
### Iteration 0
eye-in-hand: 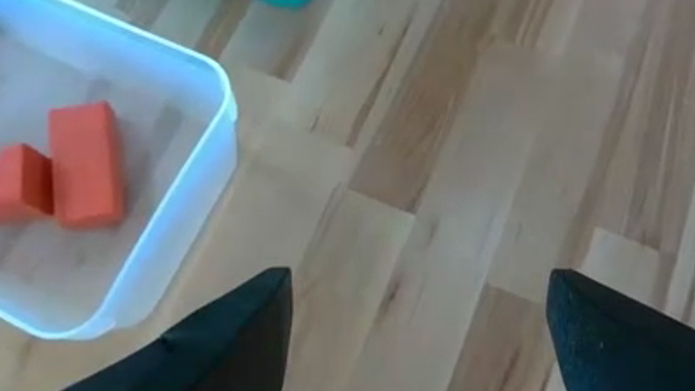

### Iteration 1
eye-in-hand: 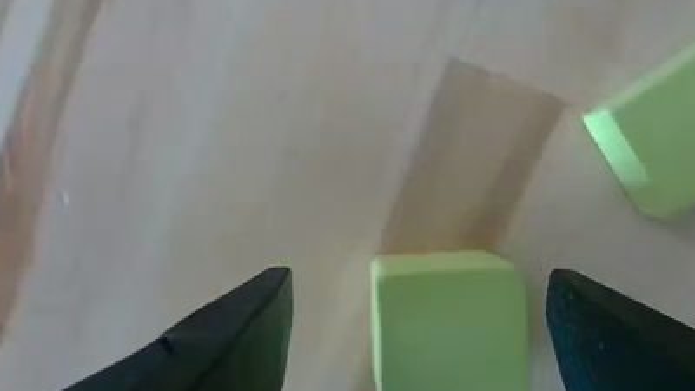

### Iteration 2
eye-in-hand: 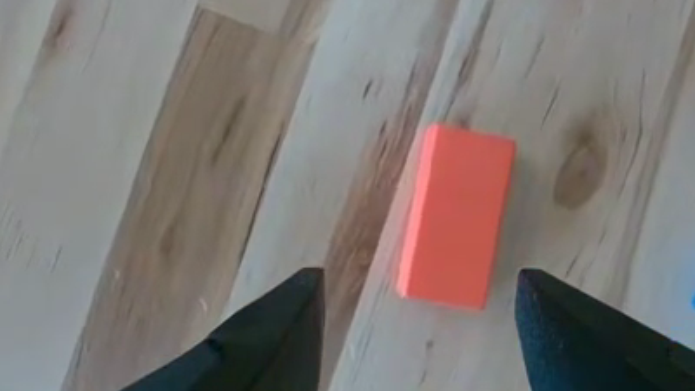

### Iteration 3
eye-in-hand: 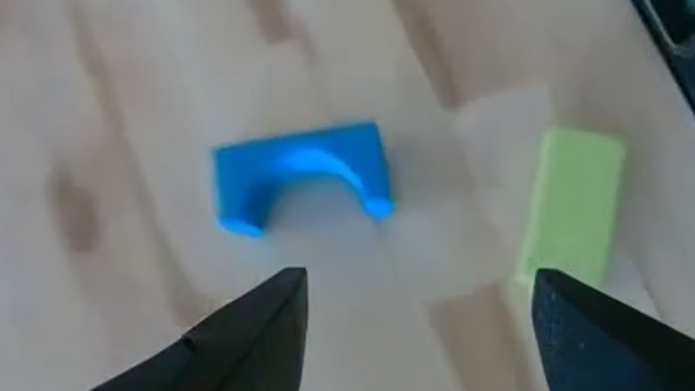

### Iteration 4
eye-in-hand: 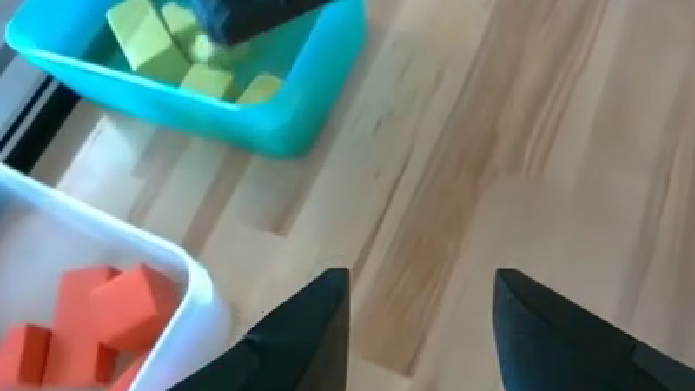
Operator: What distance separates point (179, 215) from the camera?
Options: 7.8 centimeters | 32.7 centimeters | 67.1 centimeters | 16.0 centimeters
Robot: 32.7 centimeters
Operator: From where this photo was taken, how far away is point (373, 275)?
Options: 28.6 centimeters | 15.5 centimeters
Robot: 28.6 centimeters
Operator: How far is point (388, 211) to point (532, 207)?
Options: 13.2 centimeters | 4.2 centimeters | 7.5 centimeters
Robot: 7.5 centimeters
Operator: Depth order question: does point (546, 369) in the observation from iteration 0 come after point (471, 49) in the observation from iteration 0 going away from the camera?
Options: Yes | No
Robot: No
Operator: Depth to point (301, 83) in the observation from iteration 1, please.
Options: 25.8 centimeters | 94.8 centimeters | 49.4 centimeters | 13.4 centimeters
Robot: 13.4 centimeters
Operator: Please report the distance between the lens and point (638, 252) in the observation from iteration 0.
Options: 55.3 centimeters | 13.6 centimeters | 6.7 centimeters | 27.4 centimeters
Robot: 27.4 centimeters
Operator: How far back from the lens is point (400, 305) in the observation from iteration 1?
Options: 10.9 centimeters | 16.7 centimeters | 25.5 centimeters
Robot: 10.9 centimeters
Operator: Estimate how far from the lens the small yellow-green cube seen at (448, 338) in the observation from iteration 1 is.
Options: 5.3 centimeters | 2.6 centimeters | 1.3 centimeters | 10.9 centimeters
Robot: 10.9 centimeters
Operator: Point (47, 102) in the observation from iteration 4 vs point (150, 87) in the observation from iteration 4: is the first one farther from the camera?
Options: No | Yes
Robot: Yes
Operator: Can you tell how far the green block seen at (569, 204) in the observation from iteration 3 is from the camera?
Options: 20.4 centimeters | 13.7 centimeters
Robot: 20.4 centimeters
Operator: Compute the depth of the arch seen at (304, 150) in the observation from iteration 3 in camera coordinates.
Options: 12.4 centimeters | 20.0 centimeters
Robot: 20.0 centimeters
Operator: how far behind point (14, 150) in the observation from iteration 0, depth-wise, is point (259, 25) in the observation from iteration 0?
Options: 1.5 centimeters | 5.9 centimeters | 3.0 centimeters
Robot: 5.9 centimeters
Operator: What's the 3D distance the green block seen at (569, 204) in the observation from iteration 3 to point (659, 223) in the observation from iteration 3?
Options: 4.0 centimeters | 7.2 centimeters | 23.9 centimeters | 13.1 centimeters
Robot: 4.0 centimeters
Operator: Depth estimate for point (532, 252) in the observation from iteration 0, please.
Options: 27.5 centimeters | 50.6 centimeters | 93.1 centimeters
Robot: 27.5 centimeters
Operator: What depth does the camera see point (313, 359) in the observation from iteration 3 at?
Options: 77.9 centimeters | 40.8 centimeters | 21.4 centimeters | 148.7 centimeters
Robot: 21.4 centimeters
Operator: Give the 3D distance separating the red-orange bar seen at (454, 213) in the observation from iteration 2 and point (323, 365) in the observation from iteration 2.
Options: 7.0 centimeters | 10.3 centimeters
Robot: 7.0 centimeters
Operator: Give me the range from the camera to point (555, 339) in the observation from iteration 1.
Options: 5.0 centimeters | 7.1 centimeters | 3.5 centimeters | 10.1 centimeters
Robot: 10.1 centimeters
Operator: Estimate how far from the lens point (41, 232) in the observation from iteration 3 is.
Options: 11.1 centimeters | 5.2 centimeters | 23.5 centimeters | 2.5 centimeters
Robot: 23.5 centimeters
